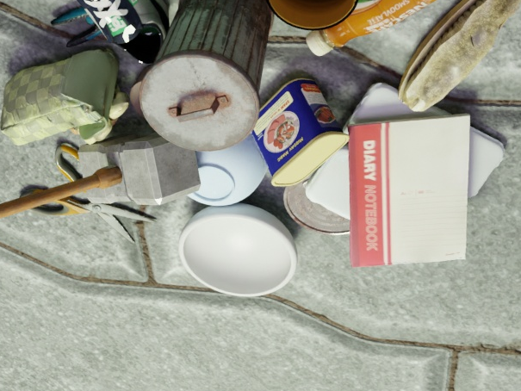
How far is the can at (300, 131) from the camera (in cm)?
101.4
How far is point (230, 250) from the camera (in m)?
1.150
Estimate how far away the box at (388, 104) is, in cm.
102.5
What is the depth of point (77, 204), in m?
1.236
